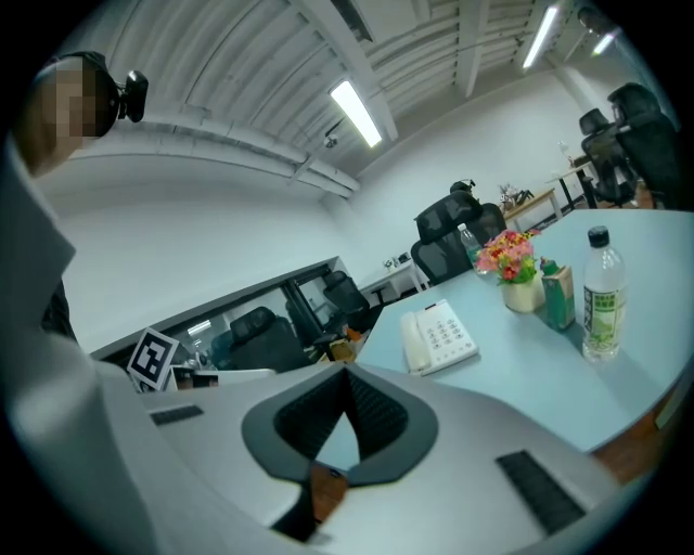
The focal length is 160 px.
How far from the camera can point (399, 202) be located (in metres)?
2.774

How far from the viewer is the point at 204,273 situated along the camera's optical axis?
105.7 centimetres

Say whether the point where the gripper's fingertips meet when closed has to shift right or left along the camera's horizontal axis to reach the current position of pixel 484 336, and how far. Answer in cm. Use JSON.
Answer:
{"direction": "right", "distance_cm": 33.7}

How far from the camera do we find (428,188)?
248.0 cm

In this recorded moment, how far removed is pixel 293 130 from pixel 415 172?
2.103 m

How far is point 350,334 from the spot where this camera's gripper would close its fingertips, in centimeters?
230.6

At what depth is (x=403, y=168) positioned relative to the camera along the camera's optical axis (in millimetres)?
2588

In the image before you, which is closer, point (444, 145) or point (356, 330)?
point (356, 330)

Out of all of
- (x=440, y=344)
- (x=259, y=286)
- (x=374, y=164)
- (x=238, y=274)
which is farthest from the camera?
(x=374, y=164)

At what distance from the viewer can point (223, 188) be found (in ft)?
4.946

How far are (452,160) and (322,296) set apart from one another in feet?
10.442

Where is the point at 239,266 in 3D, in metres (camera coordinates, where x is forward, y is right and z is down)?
(1.336, -0.992, -0.098)

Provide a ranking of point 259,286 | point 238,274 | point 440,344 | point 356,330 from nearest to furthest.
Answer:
point 440,344 < point 238,274 < point 259,286 < point 356,330

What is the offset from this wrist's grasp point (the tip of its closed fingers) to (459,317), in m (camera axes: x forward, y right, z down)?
(0.345, 0.358, 0.074)

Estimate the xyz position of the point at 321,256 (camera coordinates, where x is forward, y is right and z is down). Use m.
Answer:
(2.377, -0.387, -0.302)

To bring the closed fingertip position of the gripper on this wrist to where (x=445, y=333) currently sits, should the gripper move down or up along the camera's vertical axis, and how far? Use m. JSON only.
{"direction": "down", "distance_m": 0.089}

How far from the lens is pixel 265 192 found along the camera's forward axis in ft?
6.756

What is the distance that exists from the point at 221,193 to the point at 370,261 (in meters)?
2.657

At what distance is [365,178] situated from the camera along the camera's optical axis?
295.4 centimetres

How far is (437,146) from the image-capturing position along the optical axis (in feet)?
7.264

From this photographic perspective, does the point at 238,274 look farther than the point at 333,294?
No

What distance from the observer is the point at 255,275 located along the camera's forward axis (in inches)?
55.20

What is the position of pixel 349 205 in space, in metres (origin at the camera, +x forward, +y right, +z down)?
(3.192, 0.038, -1.463)

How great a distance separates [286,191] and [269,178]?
0.357 metres

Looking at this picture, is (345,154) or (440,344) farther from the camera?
(345,154)

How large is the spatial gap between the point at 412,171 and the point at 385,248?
4.968 feet

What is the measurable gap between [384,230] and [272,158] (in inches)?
86.47
